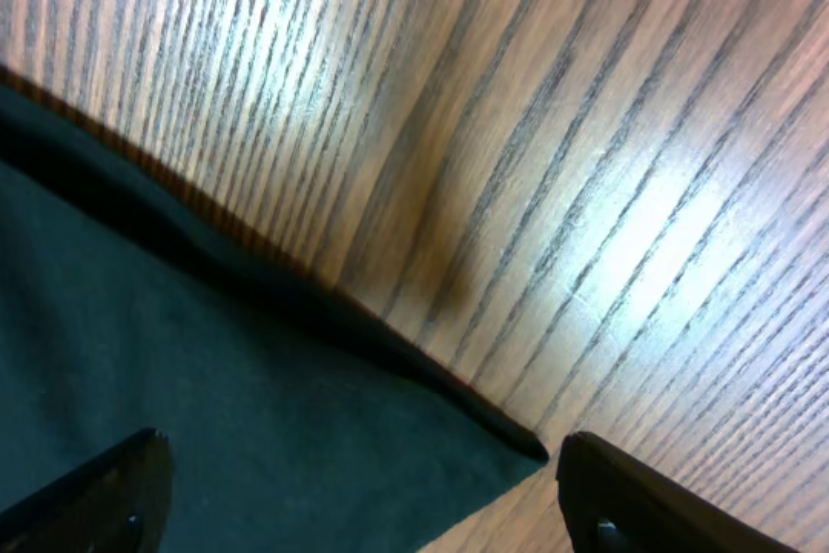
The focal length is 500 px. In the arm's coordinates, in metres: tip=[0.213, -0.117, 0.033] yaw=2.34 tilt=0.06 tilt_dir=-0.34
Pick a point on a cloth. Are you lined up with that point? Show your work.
Cloth: pixel (86, 323)
Going straight down, the gripper lands at: (372, 336)
Offset right in the picture ≈ -0.080 m
Offset up in the picture ≈ -0.001 m
Picture right, in the arm's axes = (cos(yaw), sin(yaw)) = (cos(2.34), sin(2.34)) = (-0.696, 0.718)
Picture up, in the arm's axes = (-sin(yaw), cos(yaw)) = (-0.718, -0.696)
Move = offset right · picture right + offset up · picture up = -0.080 · (-0.696, 0.718) + (-0.001) · (-0.718, -0.696) = (0.056, -0.057) m
Target = tip + move = (0.213, -0.117) + (0.056, -0.057) = (0.269, -0.174) m
Distance to move = √(0.056² + (-0.057)²) = 0.080 m
Lined up (within 0.02 m)? 0.080 ≥ 0.02, so no
